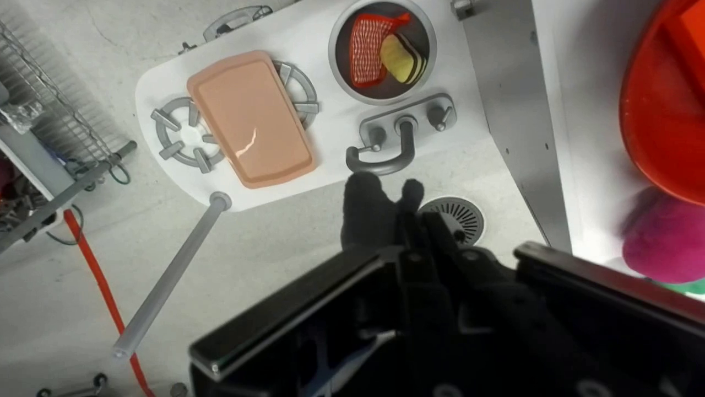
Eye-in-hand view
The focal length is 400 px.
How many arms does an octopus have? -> An octopus has eight arms.
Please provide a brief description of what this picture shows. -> The picture shows an overhead view of a small kitchen-style unit with a round basin, a tap and a burner partly covered by a flat pinkish-orange object, with a dark gripper in the foreground.
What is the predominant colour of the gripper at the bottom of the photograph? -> Black
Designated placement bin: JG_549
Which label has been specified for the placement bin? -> The specified placement bin label is JG_549.
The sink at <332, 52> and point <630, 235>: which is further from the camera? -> The sink at <332, 52>
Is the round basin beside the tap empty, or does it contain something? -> It contains something.
